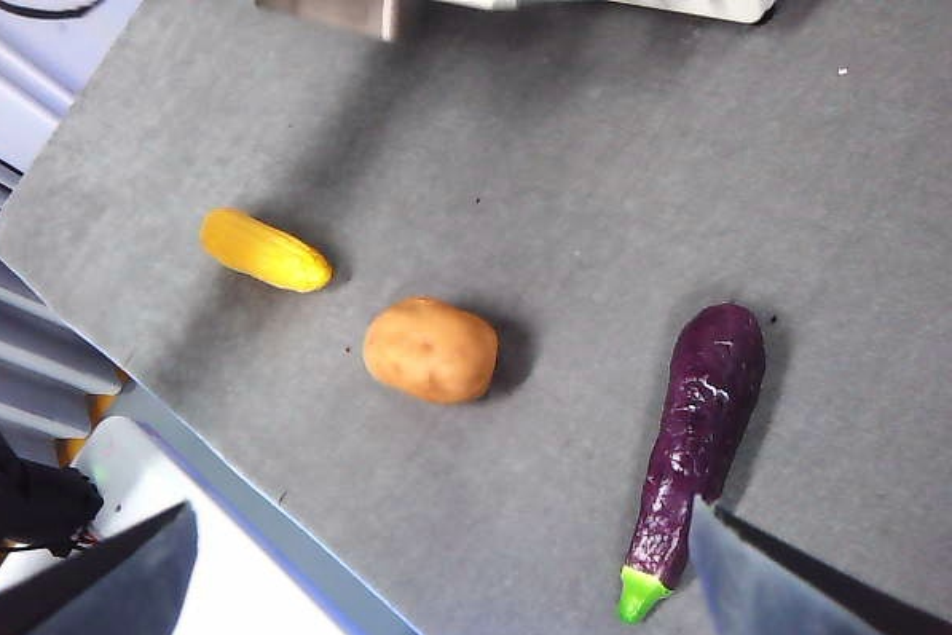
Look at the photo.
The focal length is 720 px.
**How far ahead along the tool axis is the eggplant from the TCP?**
about 8 inches

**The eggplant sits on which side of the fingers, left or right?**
right

